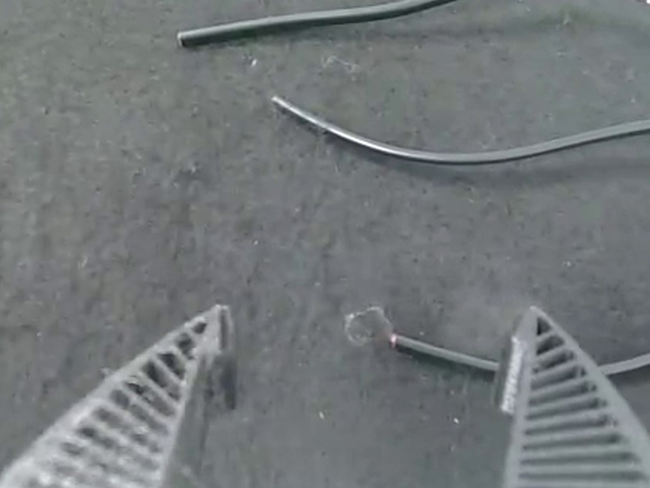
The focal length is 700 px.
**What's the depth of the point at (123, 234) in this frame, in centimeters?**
The point at (123, 234) has a depth from the camera of 19.0cm.

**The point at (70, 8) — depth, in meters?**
The distance from the camera to the point at (70, 8) is 0.217m.

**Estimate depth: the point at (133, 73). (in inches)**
From the lens, the point at (133, 73) is about 8.2in away.

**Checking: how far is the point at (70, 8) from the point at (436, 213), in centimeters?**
The actual distance between the point at (70, 8) and the point at (436, 213) is close to 13.1cm.

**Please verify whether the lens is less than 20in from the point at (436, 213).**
Yes.

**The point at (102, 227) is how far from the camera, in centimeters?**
The distance from the camera to the point at (102, 227) is 19.1cm.

